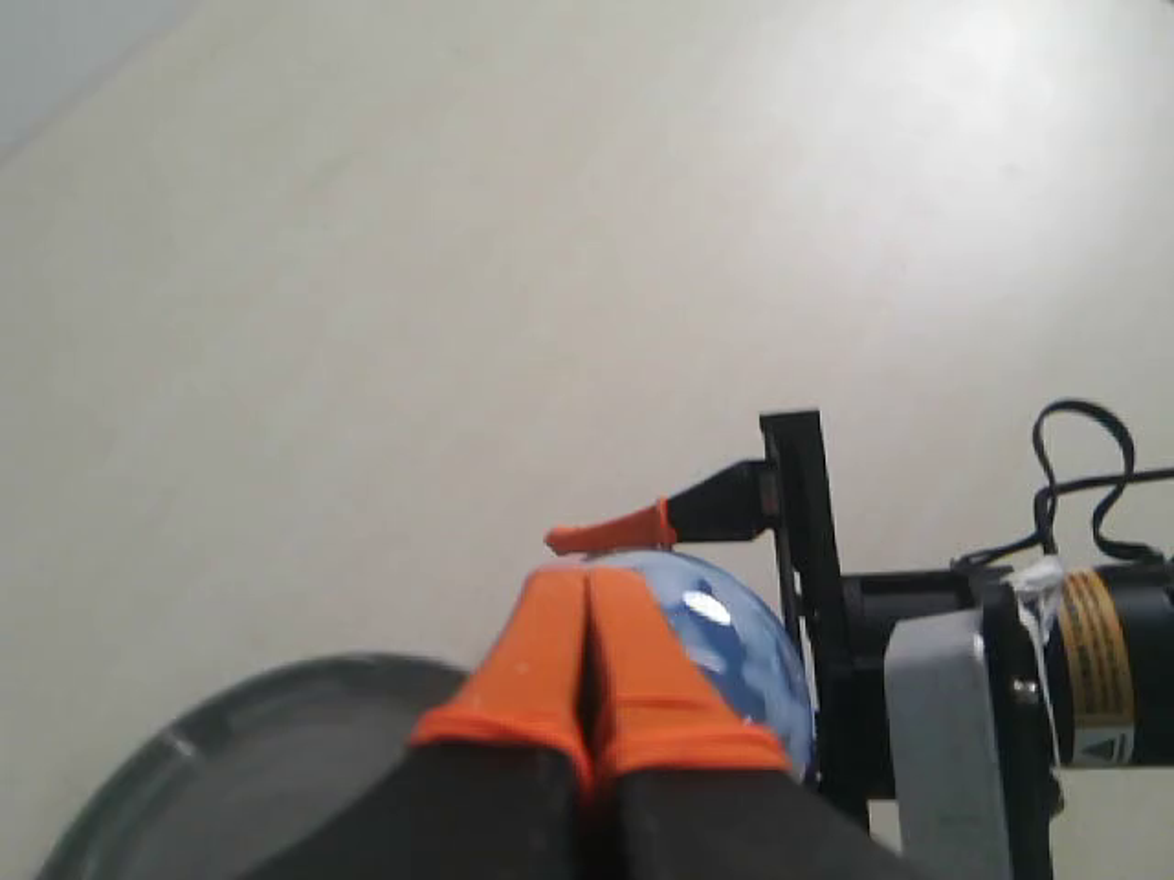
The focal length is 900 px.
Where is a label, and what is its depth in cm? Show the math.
Pixel: (1097, 677)
Opposite edges: (1088, 570), (1106, 765)
Span in pixels = √((1106 - 1088)² + (765 - 570)²) = 196 px
Actual span ≈ 5.3 cm
Depth = focal length × actual span / span in pixels = 900 × 5.3 / 196 = 24.3 cm
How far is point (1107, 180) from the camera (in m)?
0.578
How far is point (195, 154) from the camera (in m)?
0.525
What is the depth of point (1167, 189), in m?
0.580
